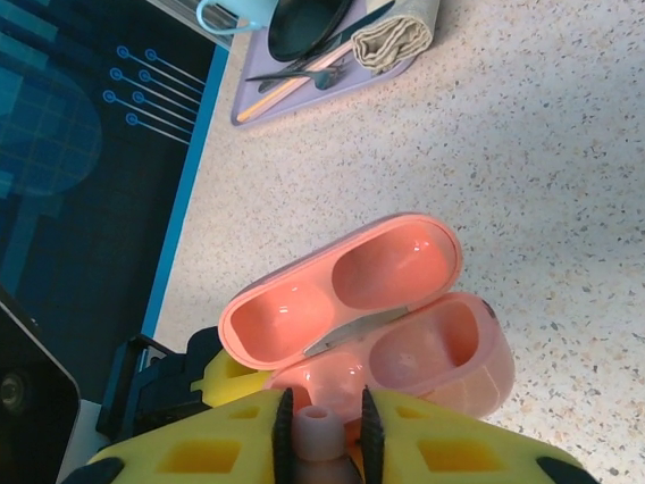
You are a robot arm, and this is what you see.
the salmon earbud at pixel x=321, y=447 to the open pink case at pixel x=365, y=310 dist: 0.033 m
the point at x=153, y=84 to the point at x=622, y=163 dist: 0.665 m
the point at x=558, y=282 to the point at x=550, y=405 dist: 0.068 m
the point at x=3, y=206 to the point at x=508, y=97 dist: 0.605 m
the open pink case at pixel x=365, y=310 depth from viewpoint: 0.103 m
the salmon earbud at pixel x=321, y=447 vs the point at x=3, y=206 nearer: The salmon earbud at pixel x=321, y=447
